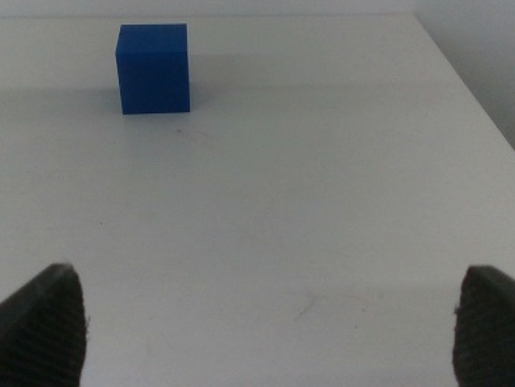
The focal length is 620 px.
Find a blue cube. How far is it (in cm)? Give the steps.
Position in the image: (150, 47)
Opposite edges: (151, 25), (154, 113)
Size in pixels = sqrt((154 - 151)^2 + (113 - 25)^2) = 88 px
True size ≈ 6.8 cm
Distance from the camera = focal length * true size / size in pixels = 620 * 6.8 / 88 = 47.9 cm
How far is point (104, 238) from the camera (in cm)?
35.3
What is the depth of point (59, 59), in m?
0.56
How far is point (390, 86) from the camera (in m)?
0.51
